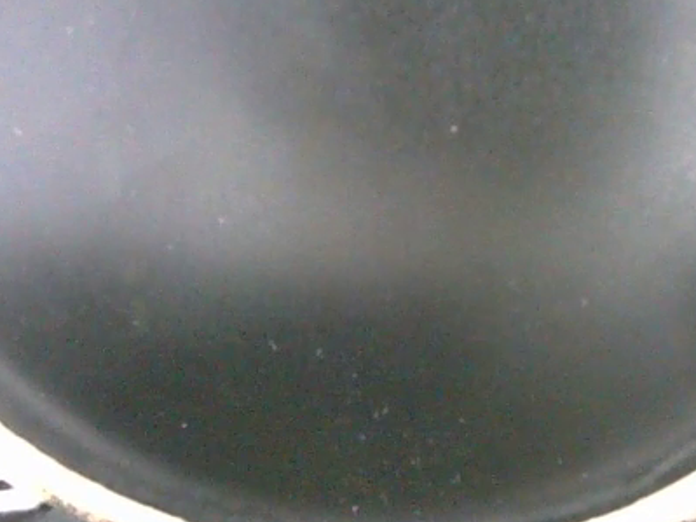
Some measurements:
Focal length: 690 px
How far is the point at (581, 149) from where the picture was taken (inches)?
2.1 in

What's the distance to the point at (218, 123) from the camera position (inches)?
2.2 in

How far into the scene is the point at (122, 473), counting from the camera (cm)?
6.2 cm

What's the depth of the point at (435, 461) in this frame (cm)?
5.6 cm

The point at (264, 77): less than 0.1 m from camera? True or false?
True

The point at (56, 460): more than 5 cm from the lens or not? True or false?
True

